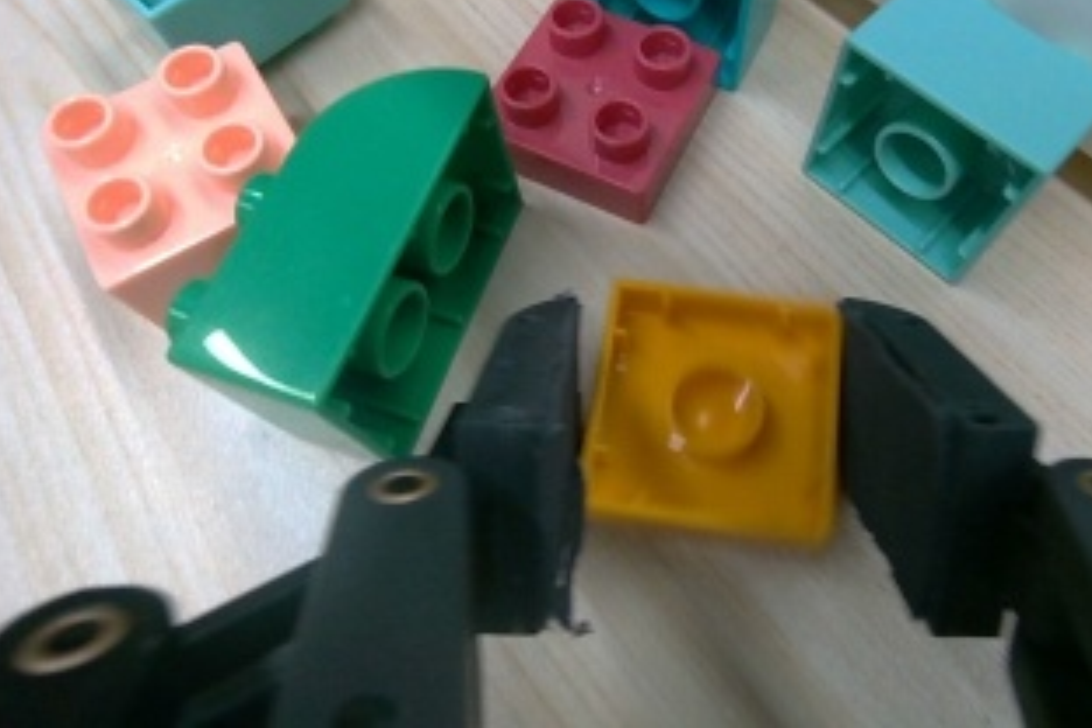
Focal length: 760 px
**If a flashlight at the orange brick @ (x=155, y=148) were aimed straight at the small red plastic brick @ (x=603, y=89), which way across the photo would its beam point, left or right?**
right

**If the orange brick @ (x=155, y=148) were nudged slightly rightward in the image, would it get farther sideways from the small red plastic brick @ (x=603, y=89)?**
no

